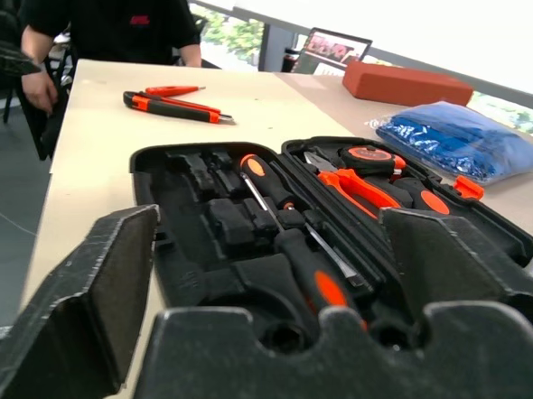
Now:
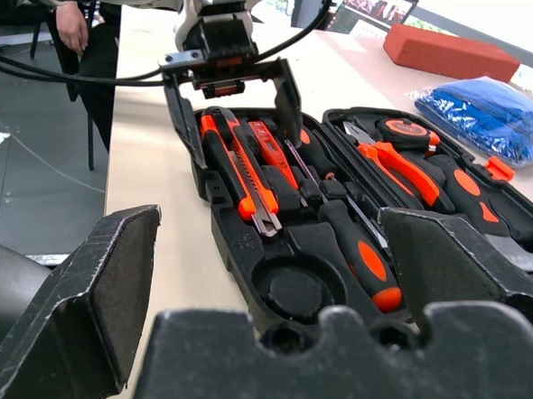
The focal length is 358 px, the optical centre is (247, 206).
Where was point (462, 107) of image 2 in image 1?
[423, 131]
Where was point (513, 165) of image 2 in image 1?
[480, 183]
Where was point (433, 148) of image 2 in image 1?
[398, 172]
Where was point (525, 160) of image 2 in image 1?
[489, 177]
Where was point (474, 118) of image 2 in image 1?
[436, 141]
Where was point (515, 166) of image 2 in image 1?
[482, 184]
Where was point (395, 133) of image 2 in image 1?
[357, 159]
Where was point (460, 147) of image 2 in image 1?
[426, 169]
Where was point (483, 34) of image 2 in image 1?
[436, 68]
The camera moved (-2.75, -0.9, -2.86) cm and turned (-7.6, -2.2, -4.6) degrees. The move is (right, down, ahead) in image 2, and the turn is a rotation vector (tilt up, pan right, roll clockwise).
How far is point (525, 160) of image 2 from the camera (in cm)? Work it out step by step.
In image 1: (489, 177)
Lens distortion: small
Without the rotation = (489, 177) rotated by (7.6, 2.2, 4.6) degrees = (517, 148)
Shift in y = 148 - 160 = -12 px
Pixels from centre = 148 - 206 = -58 px
Depth = (focal length * move down - pixels from centre * move ahead) / shift = (358 * (-0.9) - (-58) * (-2.86)) / (-12) = (-322.2 - 165.88) / (-12) = -488.08 / (-12) = 40.7 cm
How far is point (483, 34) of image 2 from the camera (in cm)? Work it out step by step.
In image 1: (436, 68)
Lens distortion: small
Without the rotation = (436, 68) rotated by (7.6, 2.2, 4.6) degrees = (480, 24)
Shift in y = 24 - 34 = -10 px
Pixels from centre = 24 - 206 = -182 px
Depth = (focal length * move down - pixels from centre * move ahead) / shift = (358 * (-0.9) - (-182) * (-2.86)) / (-10) = (-322.2 - 520.52) / (-10) = -842.72 / (-10) = 84.3 cm
